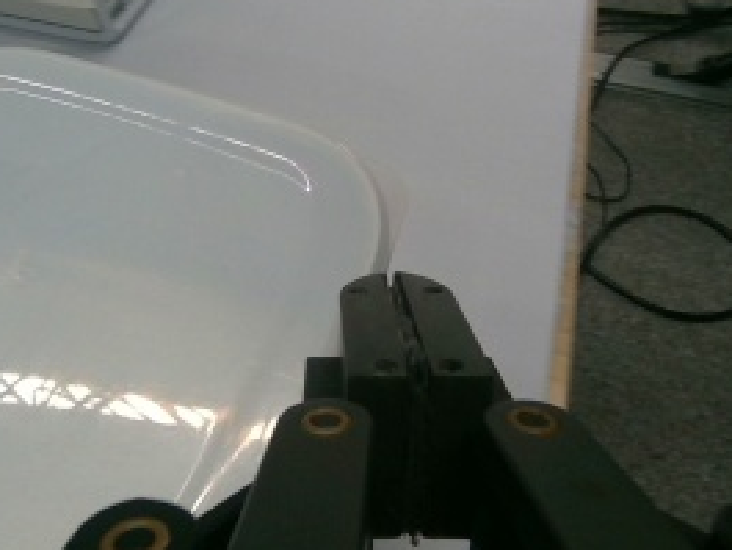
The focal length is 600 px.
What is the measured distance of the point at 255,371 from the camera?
170mm

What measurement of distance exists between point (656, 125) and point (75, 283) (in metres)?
1.163

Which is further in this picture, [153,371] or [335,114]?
[335,114]

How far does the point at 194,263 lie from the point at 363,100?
9.2 cm

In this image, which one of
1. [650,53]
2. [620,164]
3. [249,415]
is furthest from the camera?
[650,53]

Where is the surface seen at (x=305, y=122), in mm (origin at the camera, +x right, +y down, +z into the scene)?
(-23, -56, 223)

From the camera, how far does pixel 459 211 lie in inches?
8.03

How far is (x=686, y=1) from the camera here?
1293mm

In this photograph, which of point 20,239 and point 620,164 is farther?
point 620,164

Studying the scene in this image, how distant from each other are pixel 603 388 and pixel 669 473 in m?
0.133

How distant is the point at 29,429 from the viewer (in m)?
0.159

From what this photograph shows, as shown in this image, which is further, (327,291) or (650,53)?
(650,53)

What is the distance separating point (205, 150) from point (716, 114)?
3.961ft

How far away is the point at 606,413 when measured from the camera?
0.827 meters

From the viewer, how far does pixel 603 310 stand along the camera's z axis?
0.910 m

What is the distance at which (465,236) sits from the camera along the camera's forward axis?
0.198 meters

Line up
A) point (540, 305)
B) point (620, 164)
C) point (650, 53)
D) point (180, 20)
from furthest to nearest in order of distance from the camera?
point (650, 53) → point (620, 164) → point (180, 20) → point (540, 305)

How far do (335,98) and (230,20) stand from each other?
0.065 metres

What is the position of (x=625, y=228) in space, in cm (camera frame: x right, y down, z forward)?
(42.0, -7.6, 99.5)

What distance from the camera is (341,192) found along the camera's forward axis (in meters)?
0.202

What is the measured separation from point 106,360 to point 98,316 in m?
0.015

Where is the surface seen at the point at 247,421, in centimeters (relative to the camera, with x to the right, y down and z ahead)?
(-3.3, 4.0, 16.3)

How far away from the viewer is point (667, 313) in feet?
2.997
